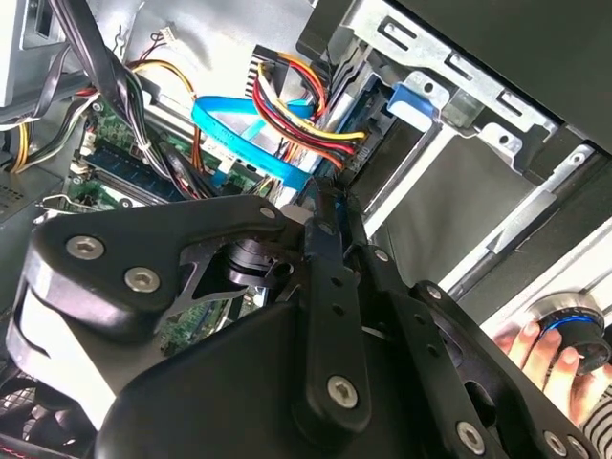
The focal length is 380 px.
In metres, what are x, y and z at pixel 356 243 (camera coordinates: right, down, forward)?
(0.018, 0.005, 0.131)

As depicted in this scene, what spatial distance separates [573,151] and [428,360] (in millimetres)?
103

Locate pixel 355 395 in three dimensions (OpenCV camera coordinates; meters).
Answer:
(0.009, 0.028, 0.064)

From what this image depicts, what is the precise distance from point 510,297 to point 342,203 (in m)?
0.083

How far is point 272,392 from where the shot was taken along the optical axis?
6.5cm

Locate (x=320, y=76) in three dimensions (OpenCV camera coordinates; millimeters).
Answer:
(11, -99, 248)

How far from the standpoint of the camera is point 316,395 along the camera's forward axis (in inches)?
2.37

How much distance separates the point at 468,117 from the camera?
147 mm

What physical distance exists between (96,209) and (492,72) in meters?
0.315

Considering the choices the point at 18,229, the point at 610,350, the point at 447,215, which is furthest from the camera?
the point at 610,350

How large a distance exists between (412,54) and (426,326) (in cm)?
8.3

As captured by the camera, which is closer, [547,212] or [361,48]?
[547,212]

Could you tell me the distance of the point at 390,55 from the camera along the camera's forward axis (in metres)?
0.120

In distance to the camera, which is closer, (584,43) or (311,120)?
(584,43)

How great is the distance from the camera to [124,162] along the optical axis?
30.0cm

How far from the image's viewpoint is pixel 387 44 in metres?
0.118

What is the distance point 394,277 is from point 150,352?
0.075 metres

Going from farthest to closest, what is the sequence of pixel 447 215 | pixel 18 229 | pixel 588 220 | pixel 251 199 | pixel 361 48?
pixel 18 229, pixel 447 215, pixel 361 48, pixel 588 220, pixel 251 199

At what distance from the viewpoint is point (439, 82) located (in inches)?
5.23

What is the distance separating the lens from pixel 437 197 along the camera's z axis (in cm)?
25.5

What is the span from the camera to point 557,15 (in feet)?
0.353

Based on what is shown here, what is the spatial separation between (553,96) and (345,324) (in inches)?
4.01

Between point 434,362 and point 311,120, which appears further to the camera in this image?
point 311,120
